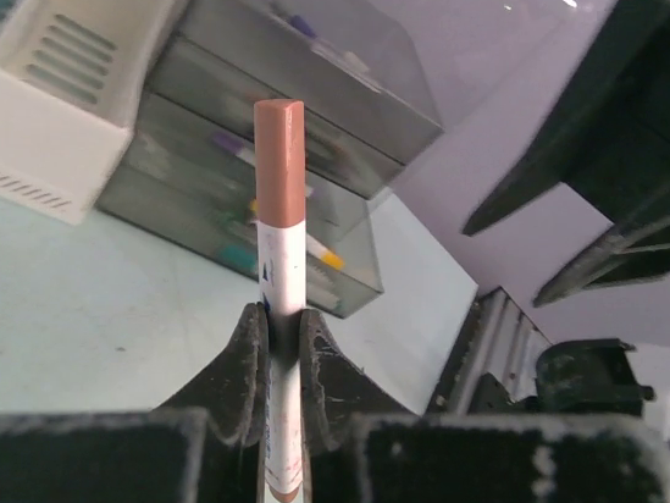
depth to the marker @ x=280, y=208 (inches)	5
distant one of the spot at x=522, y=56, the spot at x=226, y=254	spot at x=522, y=56
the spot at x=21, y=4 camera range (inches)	12
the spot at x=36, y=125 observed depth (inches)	11
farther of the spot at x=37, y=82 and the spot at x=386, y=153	spot at x=386, y=153
